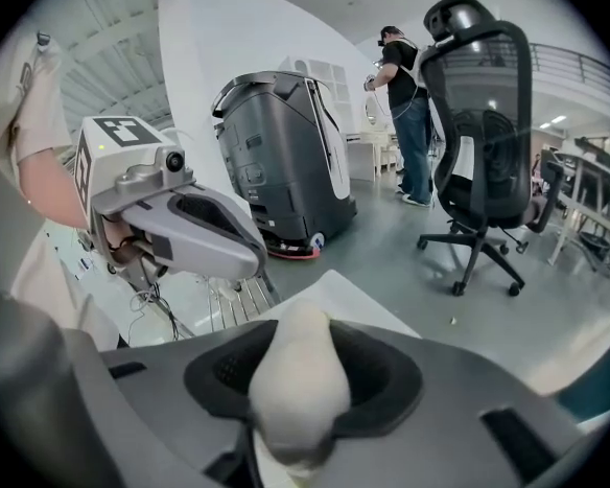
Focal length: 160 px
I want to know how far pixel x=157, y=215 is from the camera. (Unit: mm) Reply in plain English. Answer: The estimated depth of pixel x=157, y=215 from the camera is 81 millimeters.
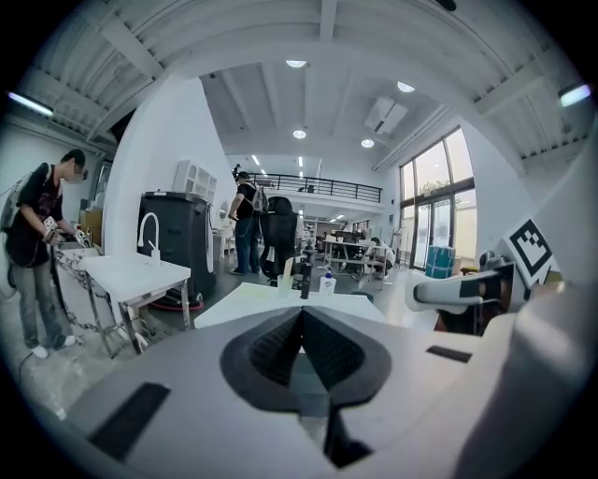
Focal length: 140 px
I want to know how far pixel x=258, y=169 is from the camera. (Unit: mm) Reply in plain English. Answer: The estimated depth of pixel x=258, y=169 from the camera is 6300 millimeters.
